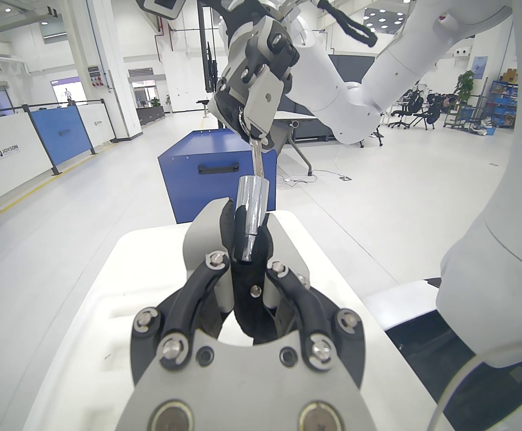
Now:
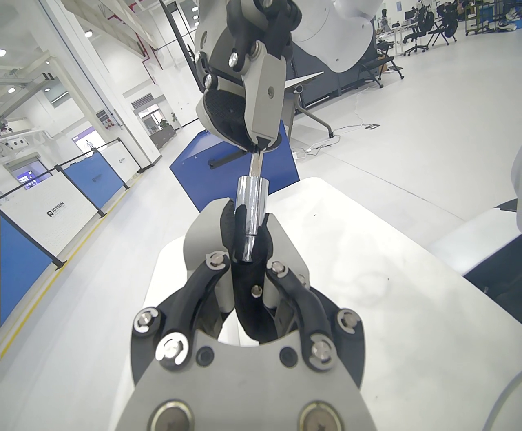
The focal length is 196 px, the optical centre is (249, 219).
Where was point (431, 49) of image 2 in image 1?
[412, 128]
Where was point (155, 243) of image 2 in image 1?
[108, 221]
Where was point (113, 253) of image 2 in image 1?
[56, 218]
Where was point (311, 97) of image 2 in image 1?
[302, 134]
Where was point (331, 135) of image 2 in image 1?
[309, 174]
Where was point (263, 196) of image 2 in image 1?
moved
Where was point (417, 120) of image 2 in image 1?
[381, 185]
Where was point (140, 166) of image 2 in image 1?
[115, 136]
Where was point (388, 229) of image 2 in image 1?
[338, 277]
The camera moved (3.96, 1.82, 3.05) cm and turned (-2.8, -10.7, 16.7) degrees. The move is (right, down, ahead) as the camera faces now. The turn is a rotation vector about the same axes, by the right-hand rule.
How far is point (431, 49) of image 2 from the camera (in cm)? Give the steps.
Same point in image 1: (412, 128)
Lens distortion: too large to triangulate
Depth ≈ 411.7 cm
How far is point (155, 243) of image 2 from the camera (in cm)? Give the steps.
Same point in image 1: (108, 221)
Lens distortion: small
Without the rotation = (108, 221) rotated by (2.8, 10.7, -16.7) degrees = (162, 243)
Disparity in x = 162 − 155 = 7 px, too small to triangulate
Depth ≈ 208.5 cm
